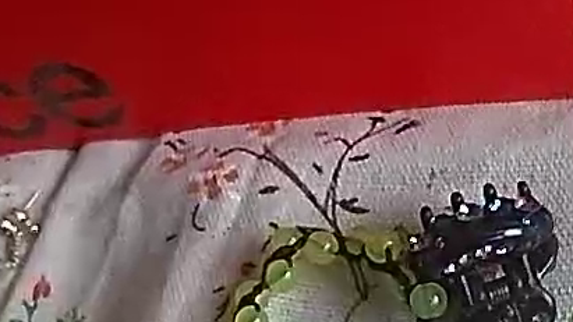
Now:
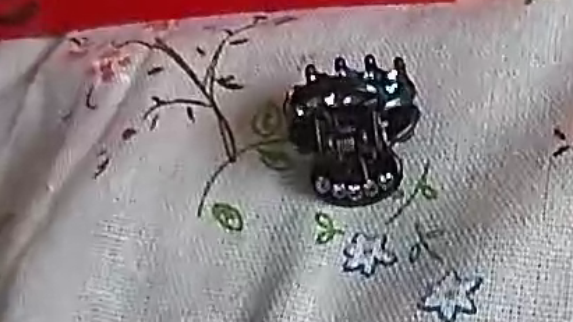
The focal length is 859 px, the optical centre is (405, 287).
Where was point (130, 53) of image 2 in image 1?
[236, 165]
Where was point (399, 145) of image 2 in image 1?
[548, 277]
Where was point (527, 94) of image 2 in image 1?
out of view
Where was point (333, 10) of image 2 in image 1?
[457, 110]
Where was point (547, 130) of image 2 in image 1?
out of view
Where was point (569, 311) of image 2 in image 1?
out of view
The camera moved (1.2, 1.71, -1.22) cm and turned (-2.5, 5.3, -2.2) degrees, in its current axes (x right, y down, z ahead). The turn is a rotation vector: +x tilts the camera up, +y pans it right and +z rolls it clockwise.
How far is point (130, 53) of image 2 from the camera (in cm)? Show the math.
Same point in image 1: (236, 165)
Lens distortion: too large to triangulate
Depth ≈ 17.3 cm
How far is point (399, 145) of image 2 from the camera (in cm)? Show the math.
Same point in image 1: (548, 277)
Lens distortion: small
Corrected for the turn = (548, 277) rotated by (2.5, -5.3, 2.2) degrees = (468, 244)
Shift in y = 244 - 145 = 99 px
Pixels from centre = 244 - 287 = -43 px
Depth = (focal length × move down - pixels from centre × move ahead) / shift = (859 × 1.71 - (-43) × (-1.22)) / 99 = (1468.89 - 52.46) / 99 = 1416.43 / 99 = 14.3 cm
